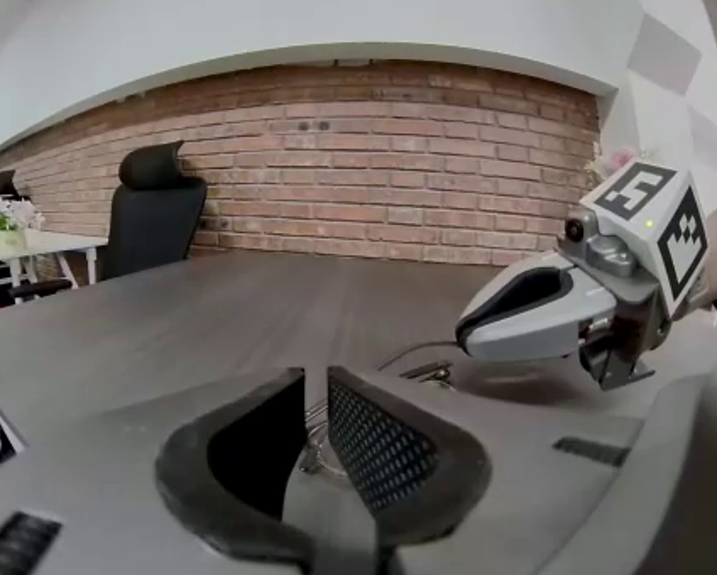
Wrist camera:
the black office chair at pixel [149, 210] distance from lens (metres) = 0.706
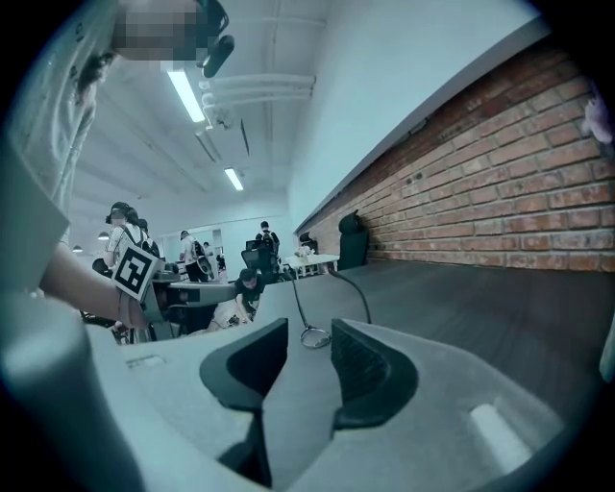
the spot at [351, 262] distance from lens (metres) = 1.135
